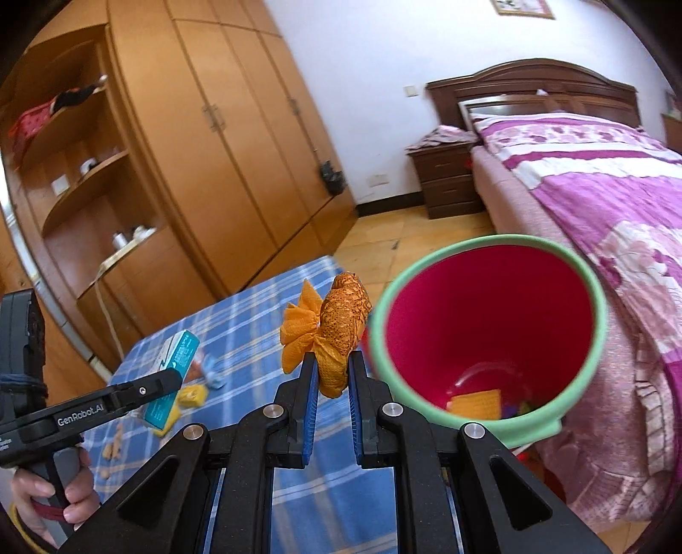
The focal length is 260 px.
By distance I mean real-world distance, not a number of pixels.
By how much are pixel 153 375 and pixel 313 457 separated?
0.144 meters

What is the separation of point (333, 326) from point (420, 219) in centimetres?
192.5

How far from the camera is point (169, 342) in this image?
199 millimetres

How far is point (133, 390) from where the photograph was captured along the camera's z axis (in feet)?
0.400

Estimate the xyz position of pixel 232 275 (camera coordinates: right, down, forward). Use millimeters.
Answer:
(-431, -67, 1055)

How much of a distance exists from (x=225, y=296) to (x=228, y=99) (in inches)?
39.63

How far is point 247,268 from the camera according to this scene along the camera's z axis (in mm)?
1131

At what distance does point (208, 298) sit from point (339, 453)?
3.235ft

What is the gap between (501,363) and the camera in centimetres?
37.0

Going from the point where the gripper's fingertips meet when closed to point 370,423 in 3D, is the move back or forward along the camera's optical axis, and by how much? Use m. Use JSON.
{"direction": "back", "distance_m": 0.057}

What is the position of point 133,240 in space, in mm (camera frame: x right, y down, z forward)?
(-787, -199, 795)

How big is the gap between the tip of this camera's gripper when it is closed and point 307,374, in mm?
34

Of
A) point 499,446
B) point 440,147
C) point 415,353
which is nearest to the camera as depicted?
point 499,446

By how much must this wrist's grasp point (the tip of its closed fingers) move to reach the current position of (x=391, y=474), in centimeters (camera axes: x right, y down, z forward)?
(4.1, 9.8, 2.8)

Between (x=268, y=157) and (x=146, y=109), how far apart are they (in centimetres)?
74.7

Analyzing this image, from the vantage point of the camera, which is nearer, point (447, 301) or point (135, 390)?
point (135, 390)

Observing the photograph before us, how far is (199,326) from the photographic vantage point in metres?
0.480

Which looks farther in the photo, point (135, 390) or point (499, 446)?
point (135, 390)

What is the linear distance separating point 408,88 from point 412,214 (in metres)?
1.037

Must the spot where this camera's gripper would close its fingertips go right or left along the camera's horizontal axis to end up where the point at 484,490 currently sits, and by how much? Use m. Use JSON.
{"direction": "right", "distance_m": 0.035}

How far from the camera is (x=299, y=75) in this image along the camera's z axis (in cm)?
157.2

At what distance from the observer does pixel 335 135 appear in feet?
6.309

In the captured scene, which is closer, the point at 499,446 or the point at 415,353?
the point at 499,446

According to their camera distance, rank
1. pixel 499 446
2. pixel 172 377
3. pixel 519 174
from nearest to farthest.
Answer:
pixel 499 446, pixel 172 377, pixel 519 174

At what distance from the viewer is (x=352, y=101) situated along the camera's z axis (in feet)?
5.554

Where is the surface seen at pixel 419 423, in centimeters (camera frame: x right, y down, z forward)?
(2.5, 4.0, 7.0)

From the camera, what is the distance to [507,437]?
0.141m
